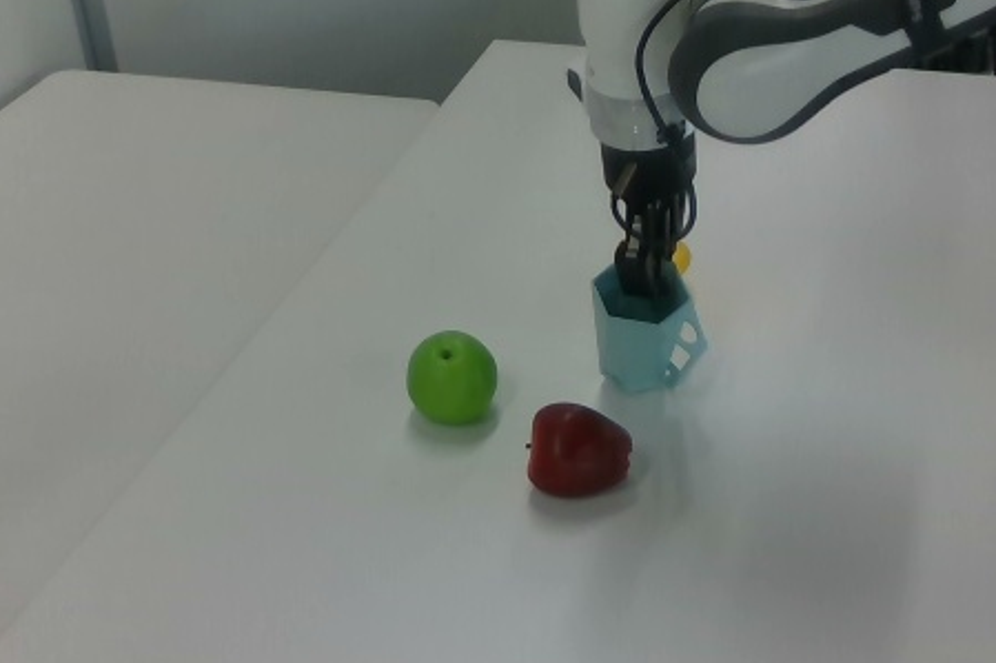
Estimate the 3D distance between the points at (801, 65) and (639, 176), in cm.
21.1
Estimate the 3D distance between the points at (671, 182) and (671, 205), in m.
0.062
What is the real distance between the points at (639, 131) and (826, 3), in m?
0.197
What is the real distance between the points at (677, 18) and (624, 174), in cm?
14.0
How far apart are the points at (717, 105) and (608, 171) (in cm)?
19.7
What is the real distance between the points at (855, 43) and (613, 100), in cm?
20.4
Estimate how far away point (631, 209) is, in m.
1.085
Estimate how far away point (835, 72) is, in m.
0.866
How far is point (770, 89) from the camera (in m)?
0.872
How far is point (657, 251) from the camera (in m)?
1.130
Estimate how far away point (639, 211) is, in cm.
108.2
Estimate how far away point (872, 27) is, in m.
0.843
